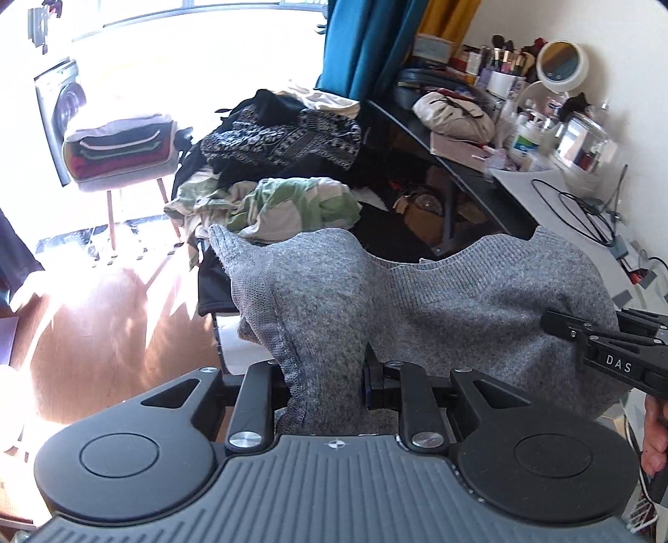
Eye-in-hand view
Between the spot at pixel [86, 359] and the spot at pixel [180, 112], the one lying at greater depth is the spot at pixel [180, 112].
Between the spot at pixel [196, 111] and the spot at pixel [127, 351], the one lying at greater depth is the spot at pixel [196, 111].
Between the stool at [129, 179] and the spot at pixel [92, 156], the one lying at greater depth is the stool at [129, 179].
